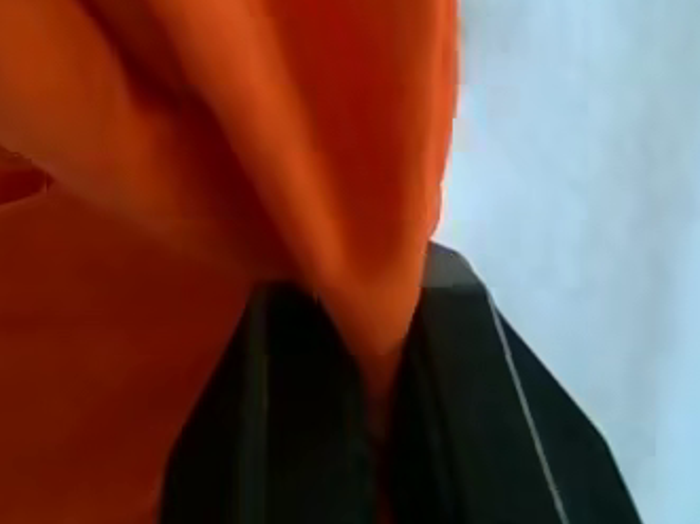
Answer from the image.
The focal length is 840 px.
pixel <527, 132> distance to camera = 25.0 inches
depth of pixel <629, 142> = 23.9 inches
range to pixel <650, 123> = 23.5 inches
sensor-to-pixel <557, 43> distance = 24.0 inches
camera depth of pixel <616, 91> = 23.7 inches
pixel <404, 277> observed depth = 2.8 inches
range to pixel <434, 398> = 2.6 inches
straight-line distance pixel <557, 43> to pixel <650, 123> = 3.5 inches
